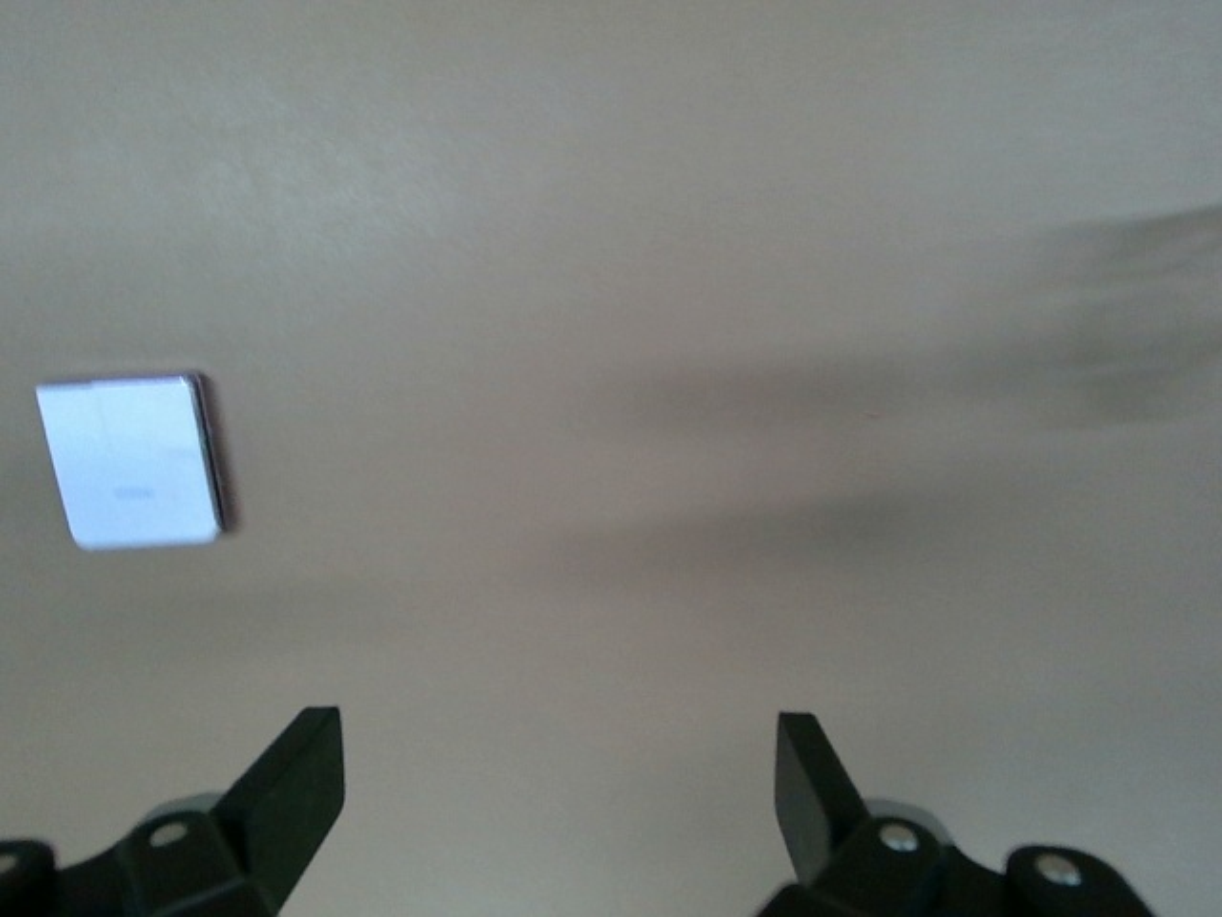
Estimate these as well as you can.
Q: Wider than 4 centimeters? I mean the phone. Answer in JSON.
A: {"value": true}
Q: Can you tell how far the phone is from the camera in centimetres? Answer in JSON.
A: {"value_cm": 37.7}
